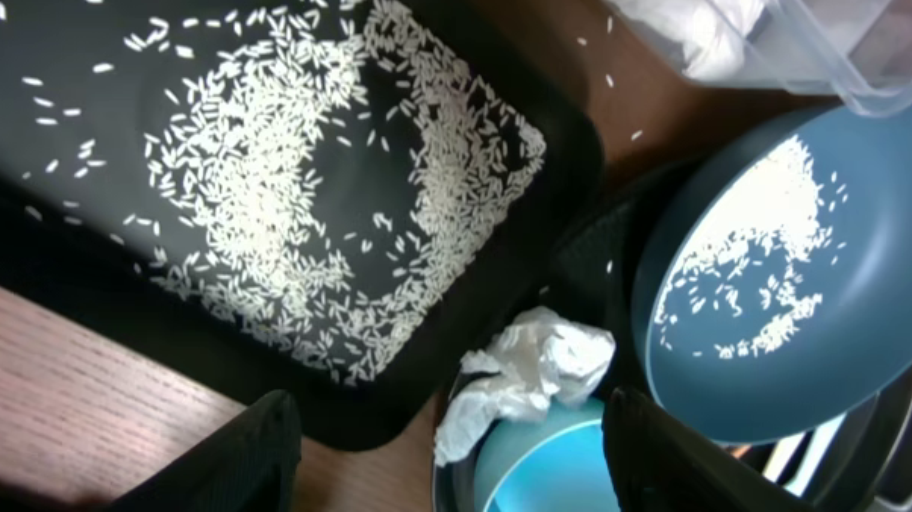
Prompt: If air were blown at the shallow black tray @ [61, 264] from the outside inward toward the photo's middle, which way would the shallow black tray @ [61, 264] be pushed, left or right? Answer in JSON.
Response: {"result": "right"}

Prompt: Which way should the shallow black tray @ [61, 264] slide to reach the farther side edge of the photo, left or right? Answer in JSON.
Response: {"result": "right"}

